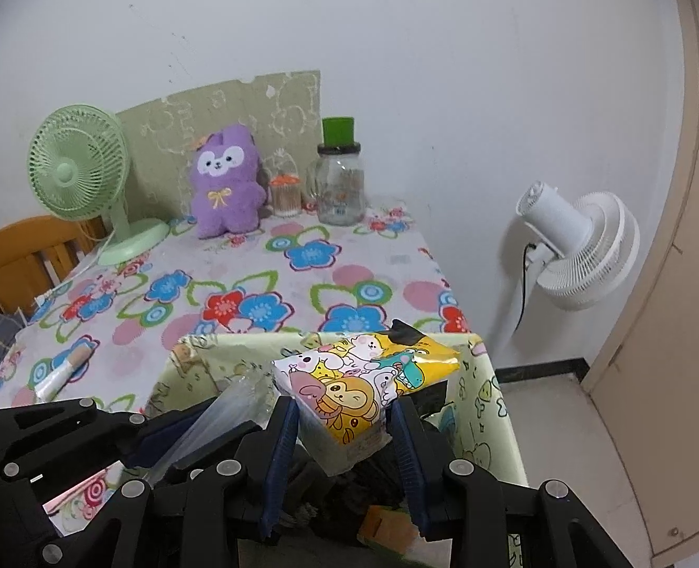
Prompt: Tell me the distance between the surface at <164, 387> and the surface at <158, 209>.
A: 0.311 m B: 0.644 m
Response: B

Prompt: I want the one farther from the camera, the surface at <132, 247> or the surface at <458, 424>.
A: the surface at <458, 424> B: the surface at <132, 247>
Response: B

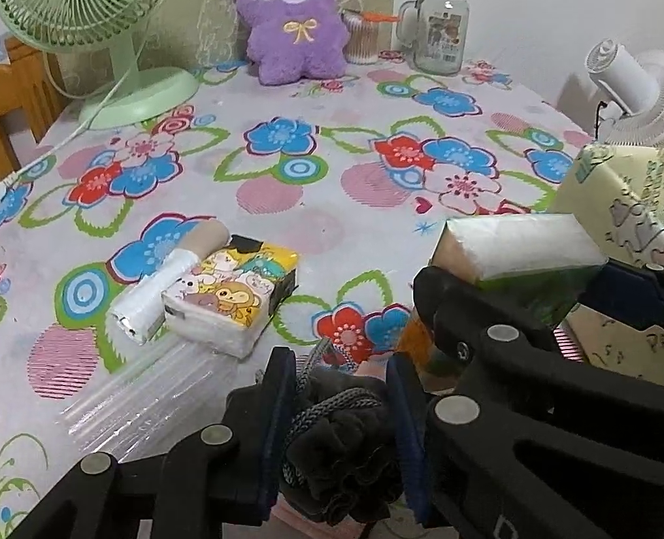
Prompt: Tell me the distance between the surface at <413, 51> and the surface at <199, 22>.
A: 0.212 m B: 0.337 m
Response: B

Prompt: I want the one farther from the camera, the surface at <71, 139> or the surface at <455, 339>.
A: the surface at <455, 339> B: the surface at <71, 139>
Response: B

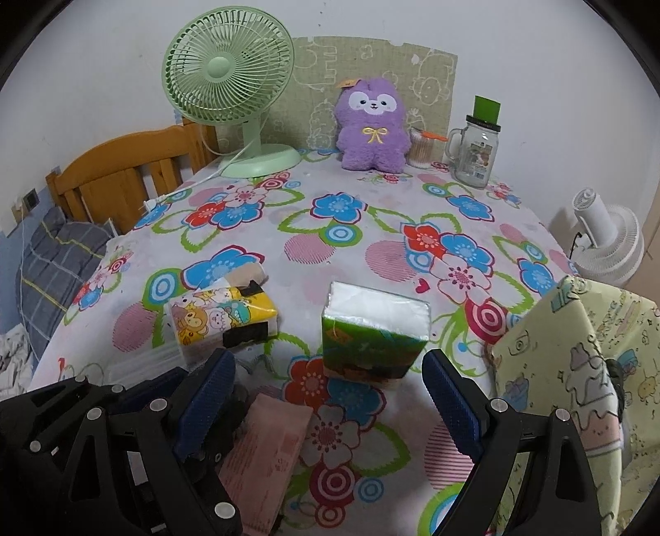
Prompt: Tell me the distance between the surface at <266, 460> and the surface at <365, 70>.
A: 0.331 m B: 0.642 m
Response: B

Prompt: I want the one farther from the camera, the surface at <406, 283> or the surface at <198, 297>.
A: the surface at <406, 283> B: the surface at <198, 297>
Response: A

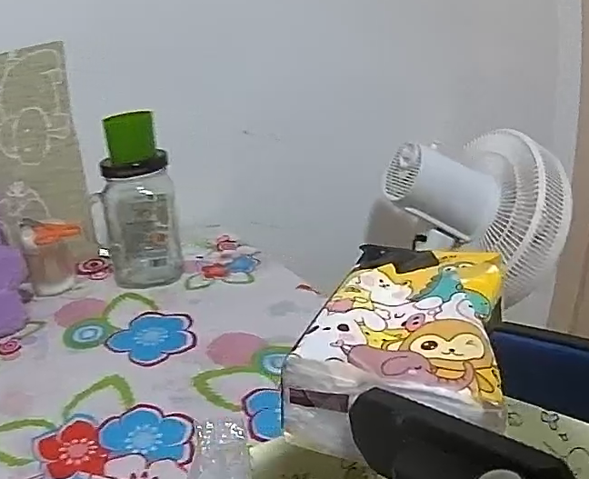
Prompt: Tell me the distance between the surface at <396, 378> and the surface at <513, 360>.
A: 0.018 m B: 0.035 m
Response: B

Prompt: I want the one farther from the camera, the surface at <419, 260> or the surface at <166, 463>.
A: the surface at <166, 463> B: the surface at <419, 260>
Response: A

